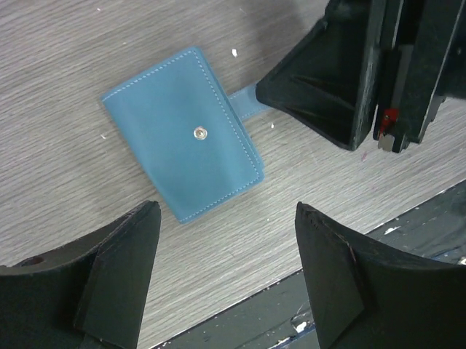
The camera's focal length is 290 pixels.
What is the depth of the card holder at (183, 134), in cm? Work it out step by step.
Real span ~ 10.4 cm
Edges: (161, 63), (235, 195)
Span in the image = sqrt((235 - 161)**2 + (195 - 63)**2) = 151 px
Distance = focal length * real span / span in the image = 290 * 10.4 / 151 = 20.0 cm
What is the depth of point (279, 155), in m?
0.233
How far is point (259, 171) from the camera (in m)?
0.211
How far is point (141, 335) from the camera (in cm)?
23.9
